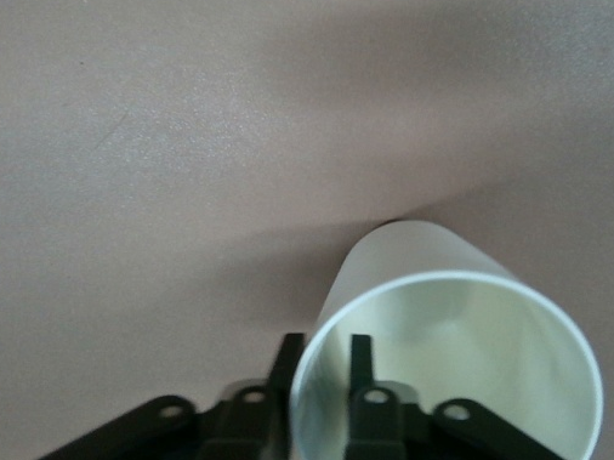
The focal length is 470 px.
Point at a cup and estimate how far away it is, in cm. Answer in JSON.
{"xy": [460, 329], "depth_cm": 18.8}
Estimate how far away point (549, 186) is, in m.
0.187
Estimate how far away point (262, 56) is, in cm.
17.5
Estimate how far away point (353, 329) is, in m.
0.196
